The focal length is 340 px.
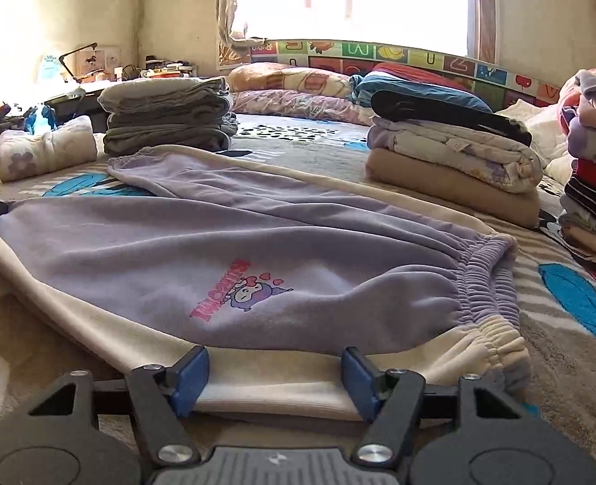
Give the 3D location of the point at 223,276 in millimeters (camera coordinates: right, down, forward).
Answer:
(-45, 20, 201)

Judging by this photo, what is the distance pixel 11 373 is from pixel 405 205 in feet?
1.099

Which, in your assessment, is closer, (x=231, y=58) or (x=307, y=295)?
(x=307, y=295)

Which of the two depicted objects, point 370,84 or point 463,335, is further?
point 370,84

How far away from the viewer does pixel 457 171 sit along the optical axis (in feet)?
1.302

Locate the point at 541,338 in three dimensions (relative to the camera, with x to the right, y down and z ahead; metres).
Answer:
(0.152, 0.054, 0.164)

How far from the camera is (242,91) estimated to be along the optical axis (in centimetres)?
142.8

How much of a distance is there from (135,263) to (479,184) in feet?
1.272

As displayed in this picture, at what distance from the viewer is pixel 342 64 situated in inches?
62.48

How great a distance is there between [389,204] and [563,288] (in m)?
0.184

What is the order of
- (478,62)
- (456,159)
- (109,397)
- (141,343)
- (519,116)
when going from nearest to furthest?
(109,397) → (141,343) → (456,159) → (519,116) → (478,62)

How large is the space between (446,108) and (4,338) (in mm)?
512

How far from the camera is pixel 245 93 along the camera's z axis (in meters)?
1.398

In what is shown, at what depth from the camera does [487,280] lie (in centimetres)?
19.3

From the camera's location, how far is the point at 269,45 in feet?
5.347

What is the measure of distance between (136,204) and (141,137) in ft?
1.223

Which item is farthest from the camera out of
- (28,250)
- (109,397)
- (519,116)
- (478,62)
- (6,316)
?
(478,62)

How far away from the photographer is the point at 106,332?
0.441ft

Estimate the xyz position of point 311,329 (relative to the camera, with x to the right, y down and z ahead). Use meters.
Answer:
(0.006, 0.038, 0.148)

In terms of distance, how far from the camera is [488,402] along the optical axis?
0.071m

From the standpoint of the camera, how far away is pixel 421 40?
4.946ft

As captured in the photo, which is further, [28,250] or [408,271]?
[28,250]

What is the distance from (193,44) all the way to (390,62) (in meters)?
1.227
